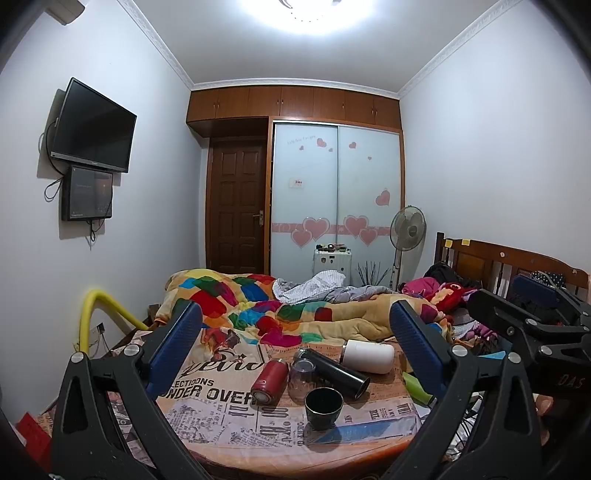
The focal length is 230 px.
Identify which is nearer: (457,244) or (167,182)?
(457,244)

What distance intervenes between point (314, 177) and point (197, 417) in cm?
233.1

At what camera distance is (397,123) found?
91.21 inches

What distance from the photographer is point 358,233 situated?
244.1cm

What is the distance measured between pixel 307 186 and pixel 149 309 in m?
2.00

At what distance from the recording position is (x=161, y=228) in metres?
1.94

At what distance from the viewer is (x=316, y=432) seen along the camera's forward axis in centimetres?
33.3

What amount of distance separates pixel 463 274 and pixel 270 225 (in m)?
1.90

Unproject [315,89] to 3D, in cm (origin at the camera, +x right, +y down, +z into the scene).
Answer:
(22.5, -173.7, 223.6)

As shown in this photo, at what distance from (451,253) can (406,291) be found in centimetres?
50.0

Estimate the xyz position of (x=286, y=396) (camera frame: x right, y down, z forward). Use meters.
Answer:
(-0.023, 0.375, 0.442)

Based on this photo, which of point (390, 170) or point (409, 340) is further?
point (390, 170)

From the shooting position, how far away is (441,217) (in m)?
1.70

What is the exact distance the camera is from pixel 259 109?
2.24m

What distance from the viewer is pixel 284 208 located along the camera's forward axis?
7.923 ft

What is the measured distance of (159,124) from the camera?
1.66m

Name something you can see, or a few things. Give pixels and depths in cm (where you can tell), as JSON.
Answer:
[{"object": "clear glass", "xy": [300, 379]}, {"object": "colourful quilt", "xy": [281, 310], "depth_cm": 107.1}, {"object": "newspaper-print cloth", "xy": [207, 403], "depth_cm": 39.4}, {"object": "dark cup", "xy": [323, 408], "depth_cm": 36.5}, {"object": "yellow pipe", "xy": [85, 320]}, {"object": "white flask", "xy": [368, 355], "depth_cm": 50.0}]
